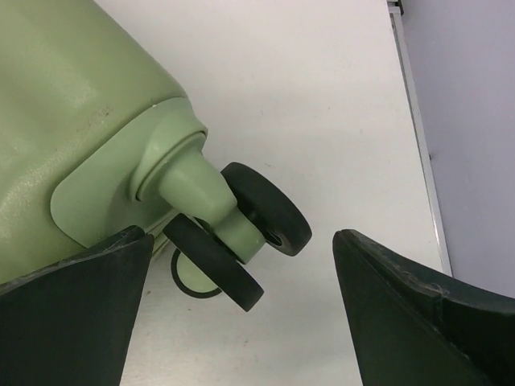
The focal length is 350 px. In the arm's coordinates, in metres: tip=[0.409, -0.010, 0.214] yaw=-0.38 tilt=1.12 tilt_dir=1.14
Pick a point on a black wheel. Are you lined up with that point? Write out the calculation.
Black wheel: at (268, 208)
Spot straight below the gripper: (240, 235)
Gap right in the image ~ 0.011 m
Gap up in the image ~ 0.011 m
Image right, in the arm's axes = (cos(yaw), sin(yaw)) = (cos(-0.38), sin(-0.38)) = (0.929, -0.371)
Image up, in the arm's axes = (-sin(yaw), cos(yaw)) = (0.371, 0.929)
Move = gap right * image right + gap up * image up = 0.011 * (0.929, -0.371) + 0.011 * (0.371, 0.929) = (0.014, 0.006) m
Goal = tip + move = (0.409, -0.010) + (0.014, 0.006) = (0.423, -0.004) m
Distance to move = sqrt(0.014**2 + 0.006**2) = 0.015 m
Lined up (within 0.02 m)? 0.015 < 0.02, so yes
